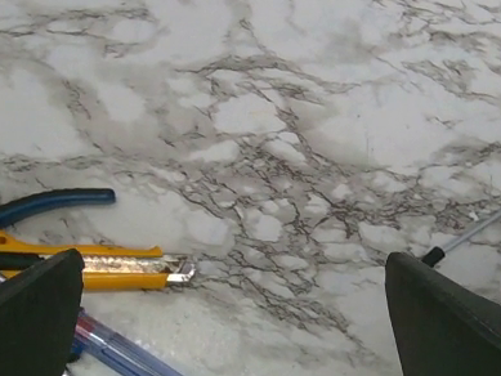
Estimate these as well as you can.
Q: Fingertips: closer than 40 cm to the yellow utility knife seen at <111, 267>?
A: yes
